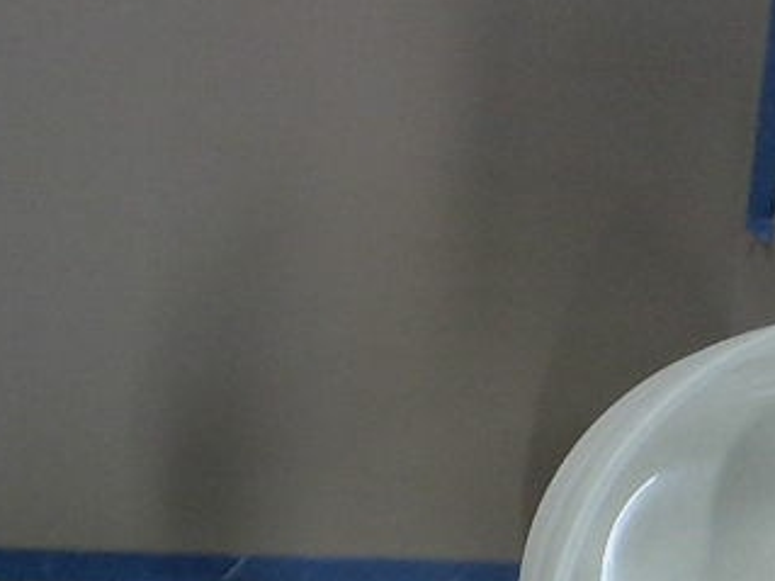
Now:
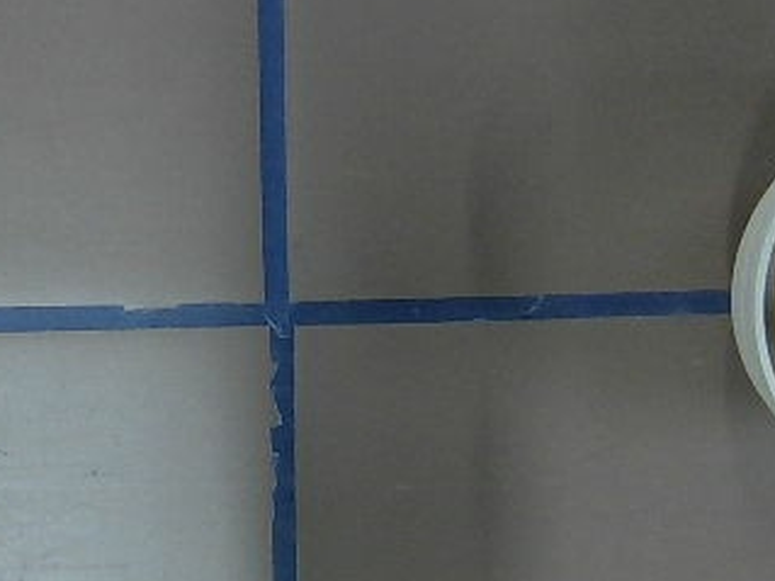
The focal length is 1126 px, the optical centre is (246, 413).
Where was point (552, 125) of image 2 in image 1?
[271, 302]
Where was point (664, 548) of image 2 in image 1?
out of view
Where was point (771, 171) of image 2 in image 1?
[590, 394]
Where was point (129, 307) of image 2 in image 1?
out of view
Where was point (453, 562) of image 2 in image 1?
out of view
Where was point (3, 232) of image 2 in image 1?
out of view
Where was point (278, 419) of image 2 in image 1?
out of view
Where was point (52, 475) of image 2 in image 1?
out of view
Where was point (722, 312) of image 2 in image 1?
out of view
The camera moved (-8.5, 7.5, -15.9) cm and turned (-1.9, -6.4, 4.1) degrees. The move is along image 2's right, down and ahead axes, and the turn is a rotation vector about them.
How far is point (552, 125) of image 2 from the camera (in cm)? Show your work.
Match in image 1: (271, 302)
Lens distortion: small
With the camera's turn undone = (271, 302) rotated by (1.9, 6.4, -4.1) degrees = (388, 257)
Parallax in x = 388 − 552 = -164 px
Pixels from centre = 388 − 246 = 142 px
Depth = (focal length × move right − pixels from centre × move ahead) / parallax = (1126 × (-8.5) − 142 × (-15.9)) / (-164) = (-9571 − (-2257.8)) / (-164) = -7313.2 / (-164) = 44.6 cm
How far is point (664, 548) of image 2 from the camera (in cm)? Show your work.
Match in image 1: out of view, so can't triangulate
Depth ≈ 47.9 cm
